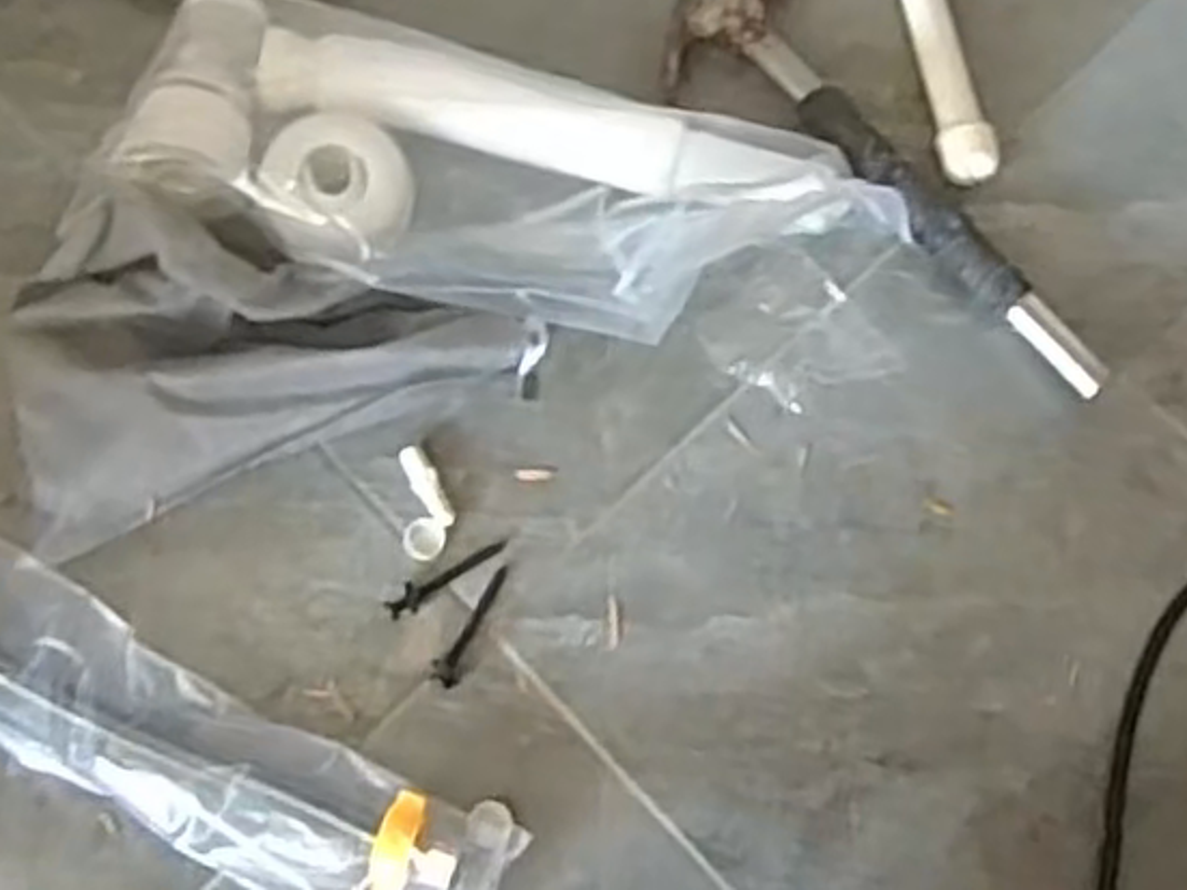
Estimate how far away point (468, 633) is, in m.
0.603
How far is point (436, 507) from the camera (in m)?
0.622
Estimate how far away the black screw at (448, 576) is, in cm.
61.0
